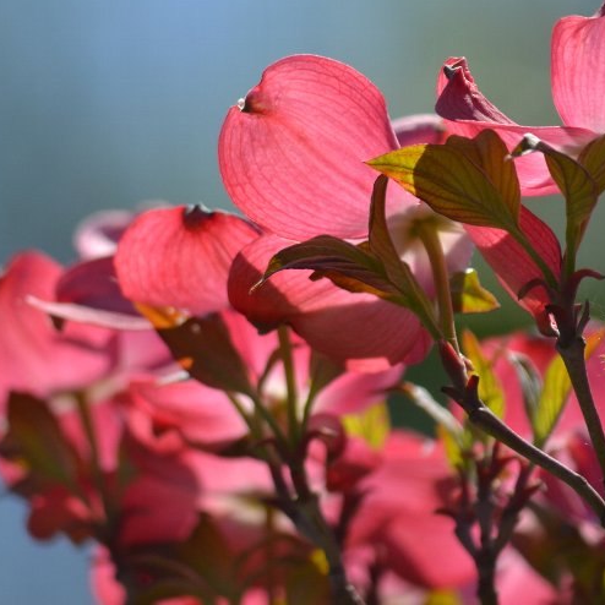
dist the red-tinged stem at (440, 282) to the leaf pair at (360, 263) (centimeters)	3
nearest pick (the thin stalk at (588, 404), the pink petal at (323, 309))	thin stalk
